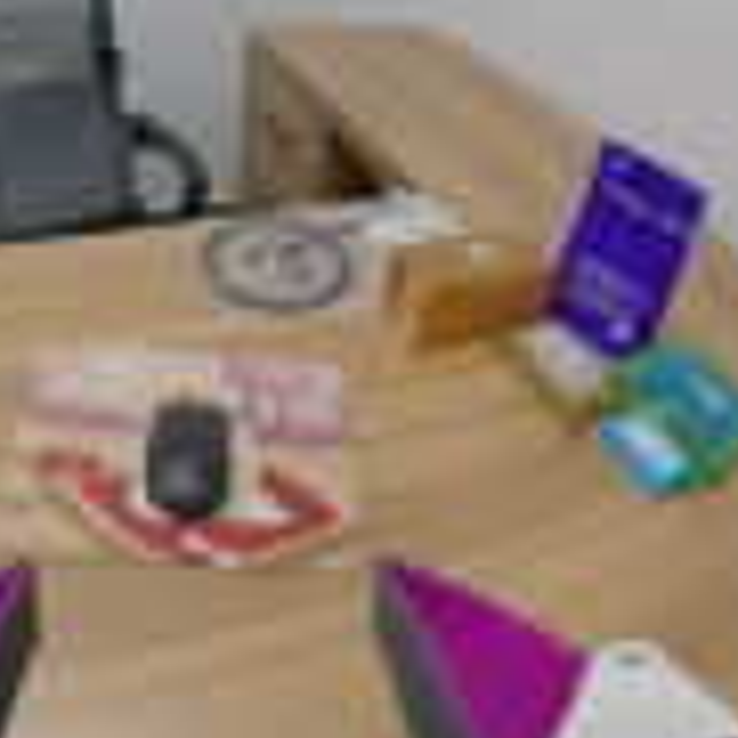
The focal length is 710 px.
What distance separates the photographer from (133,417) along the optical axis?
526mm

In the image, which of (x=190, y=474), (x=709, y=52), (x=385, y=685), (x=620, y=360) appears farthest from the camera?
(x=709, y=52)

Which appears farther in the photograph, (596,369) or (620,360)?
(620,360)

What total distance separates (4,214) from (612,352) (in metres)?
0.958

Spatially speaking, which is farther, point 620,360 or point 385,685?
point 620,360

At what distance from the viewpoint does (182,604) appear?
1.389 feet

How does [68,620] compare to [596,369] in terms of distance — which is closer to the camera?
[68,620]

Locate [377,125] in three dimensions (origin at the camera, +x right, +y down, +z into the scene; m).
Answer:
(0.022, -0.364, 1.033)

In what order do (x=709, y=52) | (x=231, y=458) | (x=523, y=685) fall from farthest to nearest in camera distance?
(x=709, y=52) > (x=231, y=458) > (x=523, y=685)

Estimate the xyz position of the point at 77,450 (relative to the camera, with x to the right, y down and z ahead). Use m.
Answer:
(-0.211, 0.063, 0.489)

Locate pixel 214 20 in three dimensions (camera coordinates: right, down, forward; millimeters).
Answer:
(-369, -902, 1652)

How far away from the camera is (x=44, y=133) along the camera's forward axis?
1074 millimetres

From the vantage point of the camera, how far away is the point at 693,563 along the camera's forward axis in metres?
0.525

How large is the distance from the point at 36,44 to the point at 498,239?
35.48 inches

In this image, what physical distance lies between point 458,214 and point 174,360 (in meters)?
0.438

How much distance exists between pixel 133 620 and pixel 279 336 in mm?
301

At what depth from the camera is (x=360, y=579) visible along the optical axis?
1.530ft

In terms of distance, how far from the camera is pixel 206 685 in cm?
38.7

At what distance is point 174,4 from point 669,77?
3.974 ft

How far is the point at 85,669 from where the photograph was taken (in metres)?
0.373

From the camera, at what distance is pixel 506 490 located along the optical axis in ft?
1.810

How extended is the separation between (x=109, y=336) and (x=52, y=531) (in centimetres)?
21.0

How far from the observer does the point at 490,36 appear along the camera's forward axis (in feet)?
4.603
